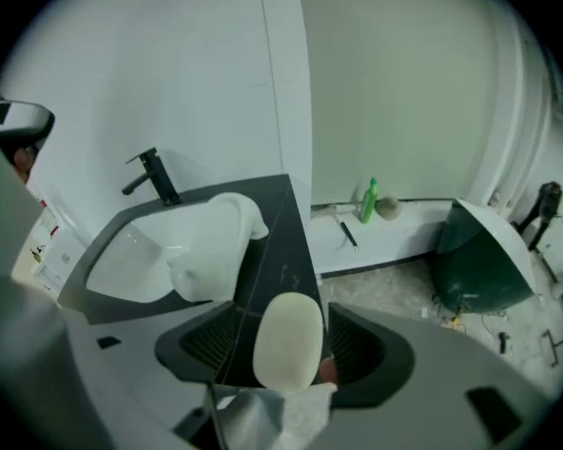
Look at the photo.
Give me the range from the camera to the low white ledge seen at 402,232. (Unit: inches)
26.0in
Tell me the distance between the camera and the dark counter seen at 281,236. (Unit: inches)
9.0in
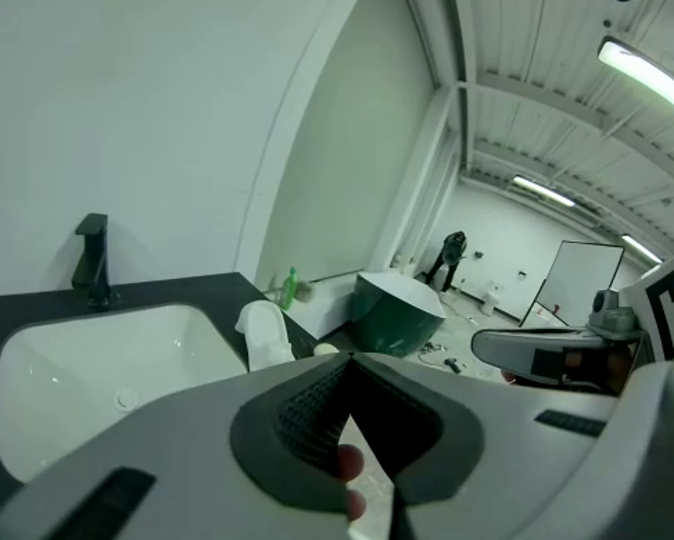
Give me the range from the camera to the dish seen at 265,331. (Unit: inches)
15.5in
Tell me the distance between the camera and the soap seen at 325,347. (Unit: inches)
17.6in
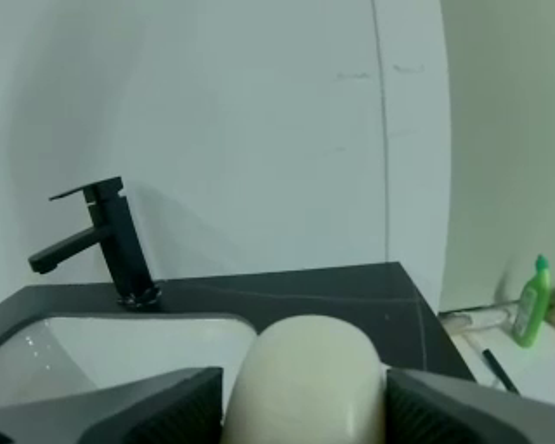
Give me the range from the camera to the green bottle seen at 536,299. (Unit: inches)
16.0in
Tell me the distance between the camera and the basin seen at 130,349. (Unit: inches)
12.5in
